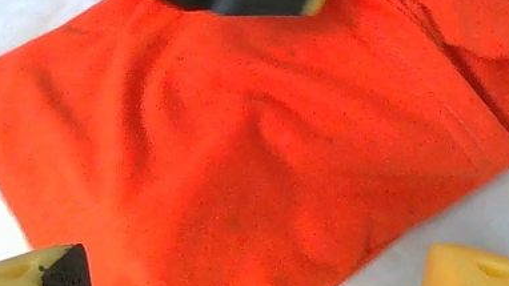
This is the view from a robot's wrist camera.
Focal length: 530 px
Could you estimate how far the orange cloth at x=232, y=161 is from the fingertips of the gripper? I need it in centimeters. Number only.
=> 10.9
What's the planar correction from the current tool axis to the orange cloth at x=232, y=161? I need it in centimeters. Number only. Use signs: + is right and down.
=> [-0.8, 4.6]
